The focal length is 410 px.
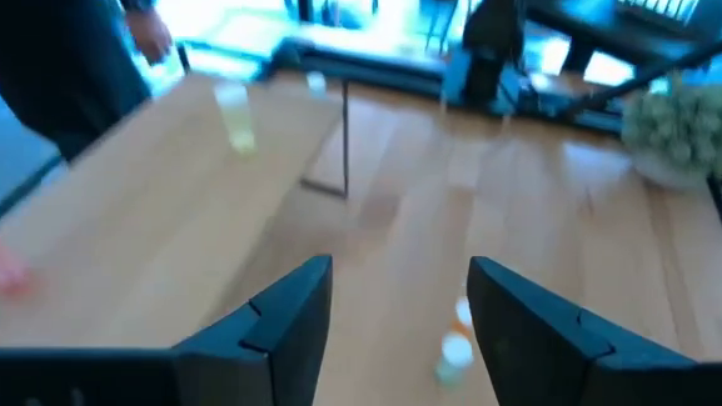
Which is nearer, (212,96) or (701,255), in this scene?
(212,96)

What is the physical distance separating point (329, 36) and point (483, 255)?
0.55 m

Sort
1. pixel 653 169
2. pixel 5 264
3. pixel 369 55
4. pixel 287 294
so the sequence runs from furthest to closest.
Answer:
pixel 369 55, pixel 653 169, pixel 5 264, pixel 287 294

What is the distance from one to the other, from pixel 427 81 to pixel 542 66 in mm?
249

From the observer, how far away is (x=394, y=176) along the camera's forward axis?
0.58 m

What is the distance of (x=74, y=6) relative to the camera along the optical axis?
955 mm

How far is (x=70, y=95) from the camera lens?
1.08 metres

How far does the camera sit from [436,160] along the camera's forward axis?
60.8cm

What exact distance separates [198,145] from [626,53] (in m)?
0.90

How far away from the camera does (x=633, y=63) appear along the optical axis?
33.54 inches

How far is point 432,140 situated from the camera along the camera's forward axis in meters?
0.64

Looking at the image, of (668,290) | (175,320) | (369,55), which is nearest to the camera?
(175,320)

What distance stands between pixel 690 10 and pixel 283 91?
1.02m

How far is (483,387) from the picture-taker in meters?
0.39

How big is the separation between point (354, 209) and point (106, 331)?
325mm

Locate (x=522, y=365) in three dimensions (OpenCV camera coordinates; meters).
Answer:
(0.031, 0.031, 0.076)

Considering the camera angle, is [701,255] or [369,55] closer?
[701,255]

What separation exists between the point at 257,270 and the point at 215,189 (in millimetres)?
148

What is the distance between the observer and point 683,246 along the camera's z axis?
0.51 metres

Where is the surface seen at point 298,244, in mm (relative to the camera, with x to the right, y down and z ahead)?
(-77, 51, 500)

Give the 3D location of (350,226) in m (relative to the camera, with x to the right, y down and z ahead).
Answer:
(-0.013, 0.030, 0.520)

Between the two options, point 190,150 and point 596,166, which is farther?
point 596,166

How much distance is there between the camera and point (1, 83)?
3.259 ft
